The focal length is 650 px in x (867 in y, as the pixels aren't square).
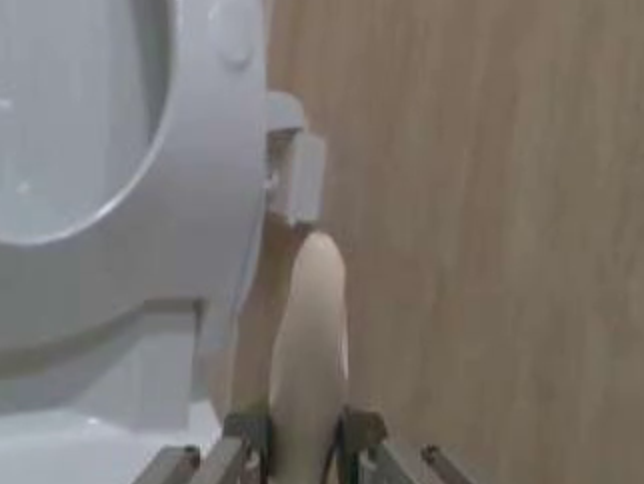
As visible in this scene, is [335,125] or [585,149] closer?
[585,149]

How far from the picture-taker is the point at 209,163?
47.6 centimetres

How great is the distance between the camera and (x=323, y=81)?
920 millimetres

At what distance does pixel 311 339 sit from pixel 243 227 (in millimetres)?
338

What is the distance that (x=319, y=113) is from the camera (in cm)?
92.0

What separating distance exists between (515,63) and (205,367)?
0.418m

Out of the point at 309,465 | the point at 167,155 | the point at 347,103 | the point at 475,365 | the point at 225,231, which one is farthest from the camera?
the point at 347,103

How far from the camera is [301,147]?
88.8cm

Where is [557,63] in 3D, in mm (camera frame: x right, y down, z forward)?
(237, -137, 675)

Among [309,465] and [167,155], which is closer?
[309,465]

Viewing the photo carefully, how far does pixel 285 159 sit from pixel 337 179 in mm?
74

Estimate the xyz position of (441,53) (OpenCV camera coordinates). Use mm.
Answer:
(139, -168, 779)

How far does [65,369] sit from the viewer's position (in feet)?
1.471

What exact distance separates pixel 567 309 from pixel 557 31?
0.694ft

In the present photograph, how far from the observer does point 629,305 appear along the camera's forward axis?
0.619m

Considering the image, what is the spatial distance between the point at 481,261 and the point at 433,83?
0.172 metres

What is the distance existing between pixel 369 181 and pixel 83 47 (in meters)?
0.440

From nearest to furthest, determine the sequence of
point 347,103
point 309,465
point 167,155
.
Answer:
point 309,465 → point 167,155 → point 347,103

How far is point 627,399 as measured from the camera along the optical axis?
0.618 m

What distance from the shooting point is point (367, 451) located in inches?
6.59

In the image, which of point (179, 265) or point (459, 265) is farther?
point (459, 265)

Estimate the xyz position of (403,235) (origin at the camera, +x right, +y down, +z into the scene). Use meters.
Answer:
(0.097, -0.007, 0.809)

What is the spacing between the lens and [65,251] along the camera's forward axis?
0.419 meters
